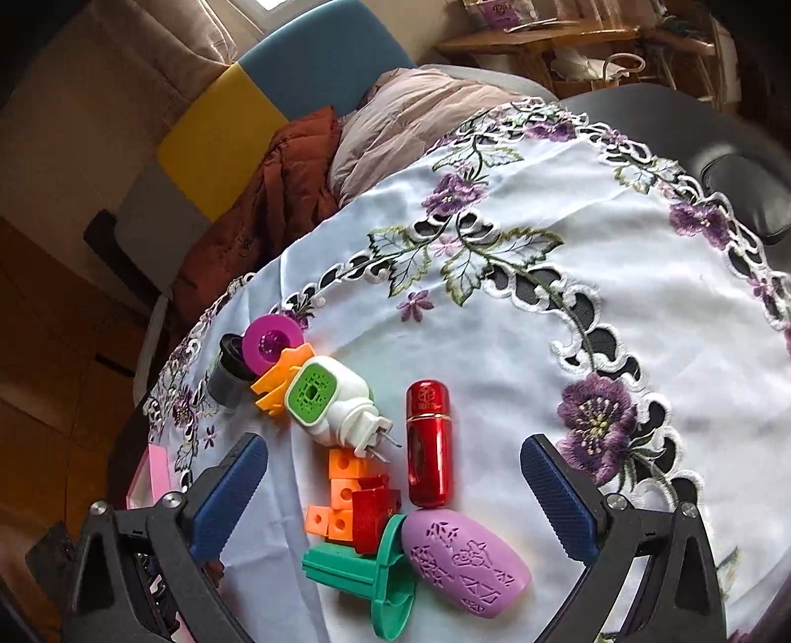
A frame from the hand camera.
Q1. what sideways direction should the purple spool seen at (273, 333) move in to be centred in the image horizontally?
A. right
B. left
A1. A. right

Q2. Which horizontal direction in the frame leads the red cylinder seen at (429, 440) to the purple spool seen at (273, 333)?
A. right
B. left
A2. B. left

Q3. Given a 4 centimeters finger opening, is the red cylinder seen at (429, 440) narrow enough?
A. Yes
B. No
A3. A. Yes

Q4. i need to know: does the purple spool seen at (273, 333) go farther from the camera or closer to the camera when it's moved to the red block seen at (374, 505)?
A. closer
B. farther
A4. A. closer

